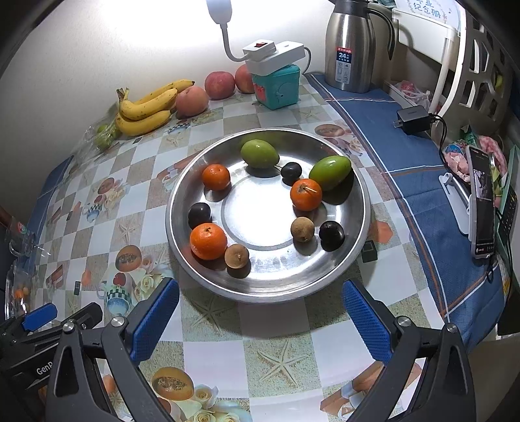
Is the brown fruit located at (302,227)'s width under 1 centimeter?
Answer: No
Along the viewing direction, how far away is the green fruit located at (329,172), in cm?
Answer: 21.5
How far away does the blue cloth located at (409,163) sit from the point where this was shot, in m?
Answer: 0.252
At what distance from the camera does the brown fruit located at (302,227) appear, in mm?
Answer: 200
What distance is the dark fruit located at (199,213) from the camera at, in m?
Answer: 0.229
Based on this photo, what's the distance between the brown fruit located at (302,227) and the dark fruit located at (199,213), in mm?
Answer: 120
